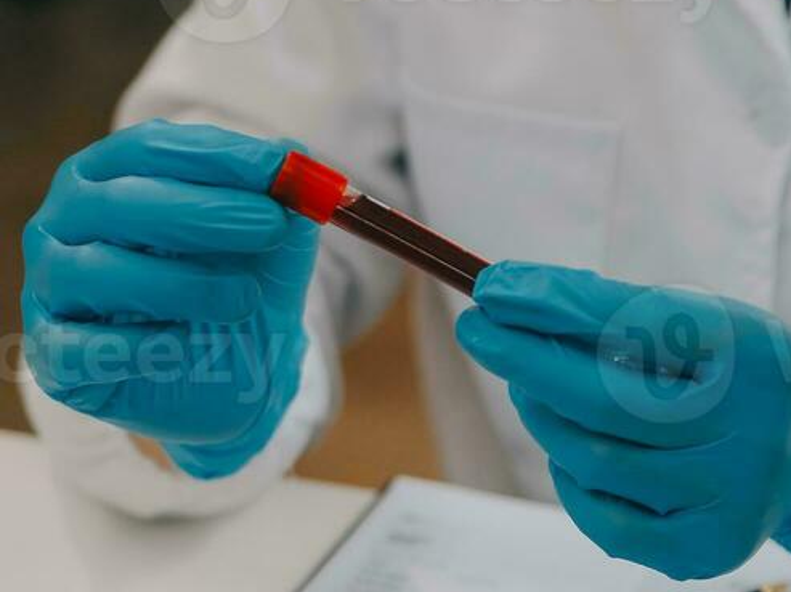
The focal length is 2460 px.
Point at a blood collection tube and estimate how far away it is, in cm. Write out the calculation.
Position in the image: (373, 220)
Opposite edges: (279, 170), (475, 276)
Size in pixels = √((475 - 279)² + (276 - 170)²) = 223 px
Real size ≈ 7.5 cm
Depth = focal length × real size / size in pixels = 2460 × 7.5 / 223 = 82.7 cm
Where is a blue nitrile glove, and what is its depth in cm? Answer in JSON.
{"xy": [692, 417], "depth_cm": 82.9}
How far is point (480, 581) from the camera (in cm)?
94.8
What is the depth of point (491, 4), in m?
1.126
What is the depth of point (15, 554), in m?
0.989
